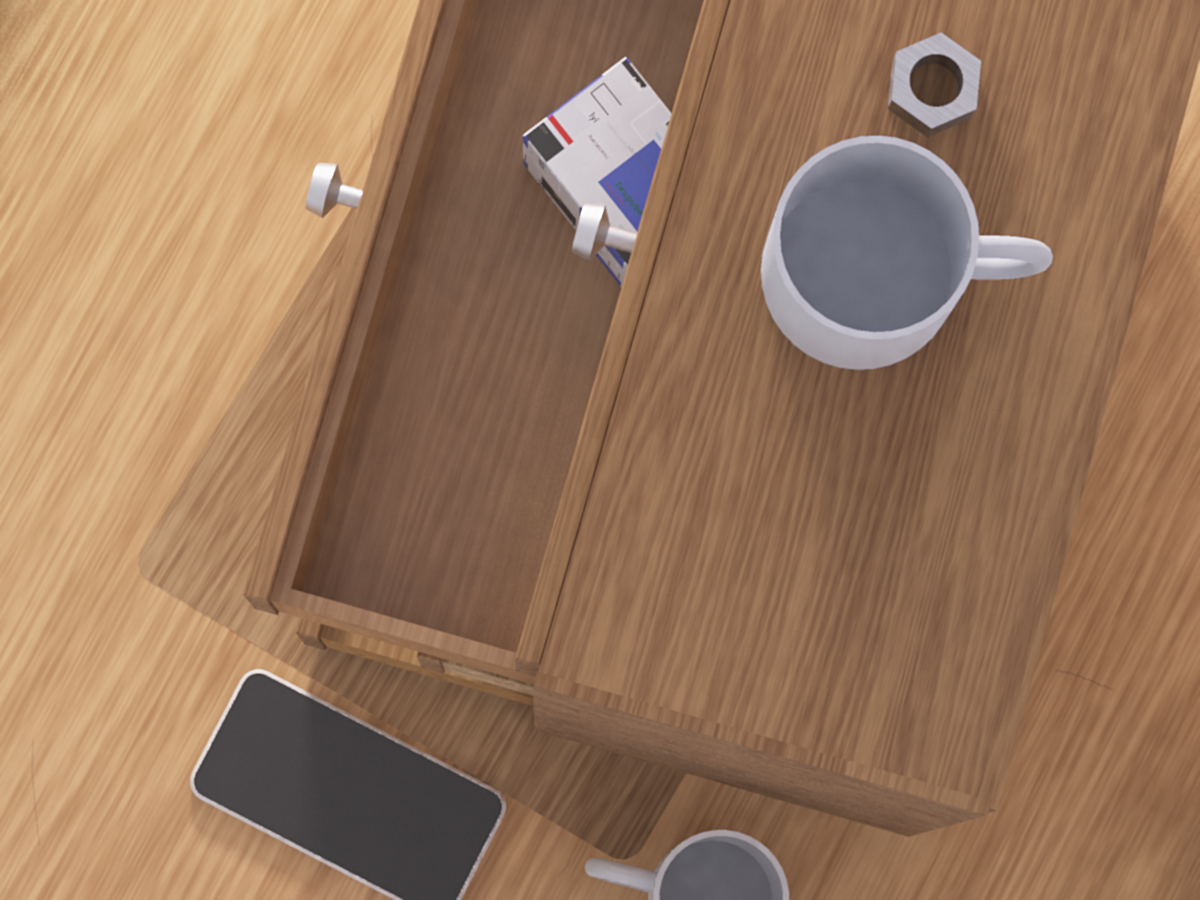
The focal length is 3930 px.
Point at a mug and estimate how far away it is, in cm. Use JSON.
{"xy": [878, 252], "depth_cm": 177.9}
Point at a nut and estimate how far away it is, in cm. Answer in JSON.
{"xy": [946, 58], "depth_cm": 177.9}
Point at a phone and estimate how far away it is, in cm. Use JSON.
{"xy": [346, 792], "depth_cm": 211.5}
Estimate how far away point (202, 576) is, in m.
2.136
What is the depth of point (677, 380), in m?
1.775
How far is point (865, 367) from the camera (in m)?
1.771
